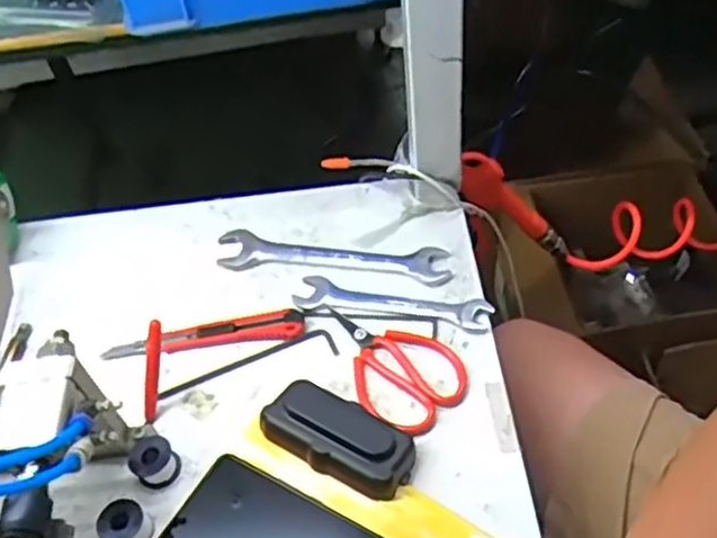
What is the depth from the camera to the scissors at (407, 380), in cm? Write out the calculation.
Opposite edges: (328, 307), (464, 397)
Actual span across the line of sight ≈ 12.4 cm
Span in pixels = √((464 - 328)² + (397 - 307)²) = 163 px
Focal length ≈ 730 px
Depth = focal length · actual span / span in pixels = 730 · 12.4 / 163 = 55.5 cm
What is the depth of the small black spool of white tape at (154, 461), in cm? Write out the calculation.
Opposite edges: (154, 434), (154, 489)
Actual span across the line of sight ≈ 3.8 cm
Span in pixels = 489 - 434 = 55 px
Depth = focal length · actual span / span in pixels = 730 · 3.8 / 55 = 50.4 cm
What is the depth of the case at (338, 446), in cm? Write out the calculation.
Opposite edges: (274, 399), (407, 482)
Actual span across the line of sight ≈ 10.8 cm
Span in pixels = √((407 - 274)² + (482 - 399)²) = 157 px
Depth = focal length · actual span / span in pixels = 730 · 10.8 / 157 = 50.2 cm
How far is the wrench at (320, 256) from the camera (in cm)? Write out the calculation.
Opposite edges: (220, 259), (453, 277)
Actual span across the line of sight ≈ 19.9 cm
Span in pixels = √((453 - 220)² + (277 - 259)²) = 234 px
Depth = focal length · actual span / span in pixels = 730 · 19.9 / 234 = 62.1 cm
